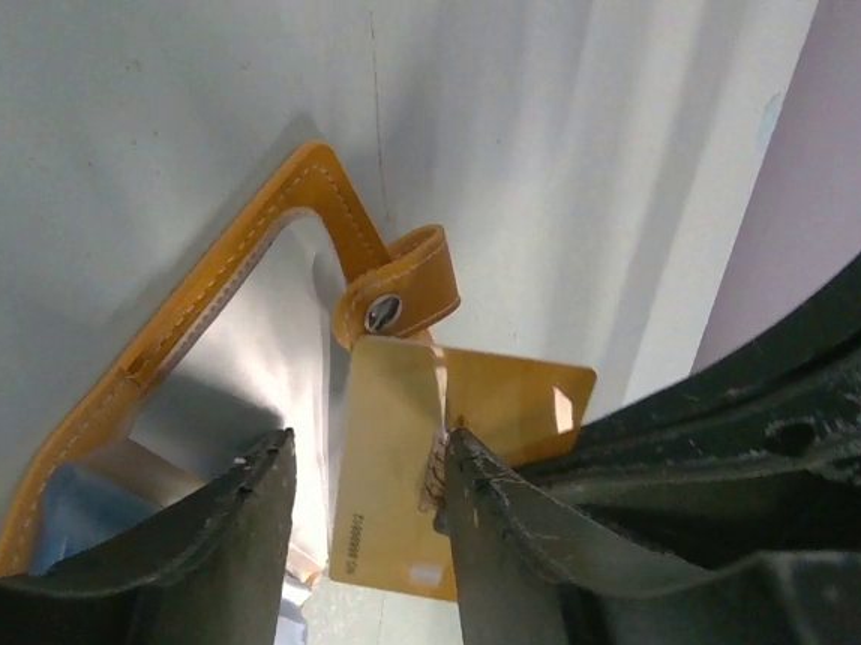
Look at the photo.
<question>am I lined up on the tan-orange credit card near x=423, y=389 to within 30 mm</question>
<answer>Yes</answer>
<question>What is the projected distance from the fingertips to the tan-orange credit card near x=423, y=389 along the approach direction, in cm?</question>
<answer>0.8 cm</answer>
